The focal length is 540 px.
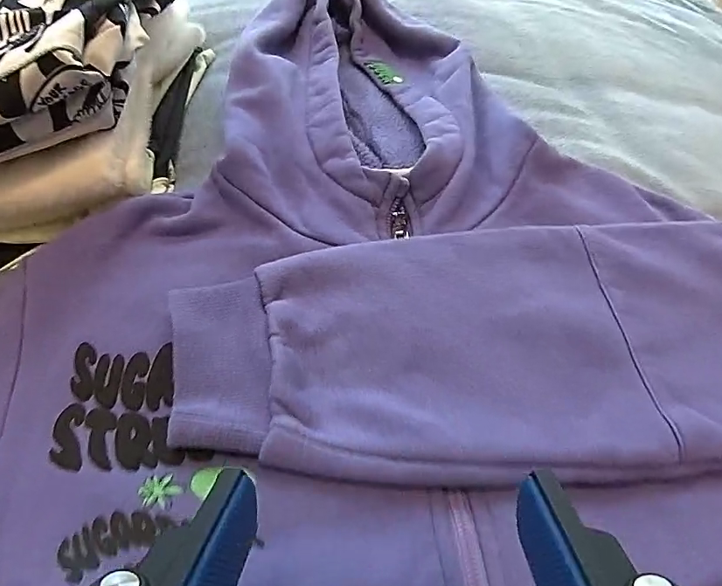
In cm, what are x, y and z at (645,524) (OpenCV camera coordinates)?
(12.8, 10.1, 20.1)

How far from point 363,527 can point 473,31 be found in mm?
497

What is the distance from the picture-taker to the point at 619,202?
34.1 centimetres

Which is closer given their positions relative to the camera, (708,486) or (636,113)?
(708,486)

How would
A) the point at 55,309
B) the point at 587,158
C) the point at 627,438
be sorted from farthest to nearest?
the point at 587,158 → the point at 55,309 → the point at 627,438

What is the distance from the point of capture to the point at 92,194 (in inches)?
11.81

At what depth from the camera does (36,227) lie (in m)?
0.31

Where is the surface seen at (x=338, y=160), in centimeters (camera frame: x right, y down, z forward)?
(-1.4, -8.5, 33.7)

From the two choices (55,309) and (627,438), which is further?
(55,309)

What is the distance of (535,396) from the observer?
23.8 centimetres

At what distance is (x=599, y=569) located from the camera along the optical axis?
2.85 inches

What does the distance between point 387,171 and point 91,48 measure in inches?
7.75

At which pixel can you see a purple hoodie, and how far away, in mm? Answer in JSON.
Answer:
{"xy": [384, 540], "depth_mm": 201}

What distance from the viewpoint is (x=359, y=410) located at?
0.23 meters

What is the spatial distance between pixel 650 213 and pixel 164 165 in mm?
344

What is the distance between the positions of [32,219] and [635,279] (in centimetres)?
37.7

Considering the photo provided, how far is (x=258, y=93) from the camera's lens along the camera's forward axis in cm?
35.3

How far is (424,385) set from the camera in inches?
9.36
